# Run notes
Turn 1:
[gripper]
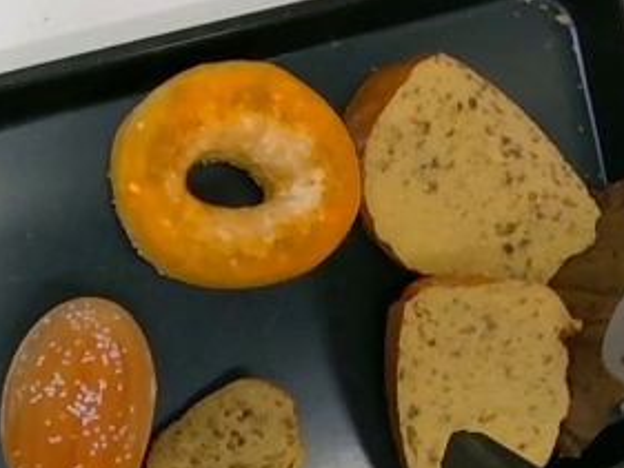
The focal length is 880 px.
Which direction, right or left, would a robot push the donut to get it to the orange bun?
Left
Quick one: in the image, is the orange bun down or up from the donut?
Down
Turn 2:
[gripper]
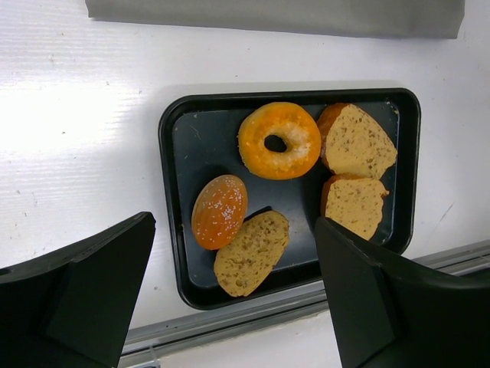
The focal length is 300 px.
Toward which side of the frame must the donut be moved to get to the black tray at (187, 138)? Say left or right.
Left
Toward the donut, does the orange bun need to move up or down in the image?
Up
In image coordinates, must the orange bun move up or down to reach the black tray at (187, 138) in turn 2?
Up
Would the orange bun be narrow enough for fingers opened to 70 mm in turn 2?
Yes
